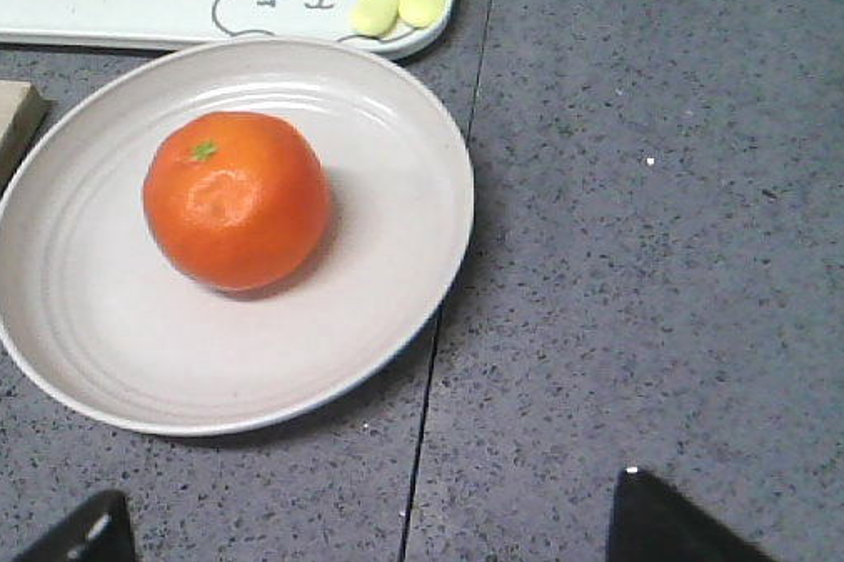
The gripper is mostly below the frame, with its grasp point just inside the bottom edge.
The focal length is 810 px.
Query: How far is it, along the gripper's heading, from the fingertips to the plate at x=142, y=349? Use metres. Number only.
Result: 0.20
Query: In 3D, how far are the fingertips from the orange? Use metres. Number only.
Result: 0.20
Query: Is the plate at x=142, y=349 leftwards compared to the claw? Return a boolean.
Result: True
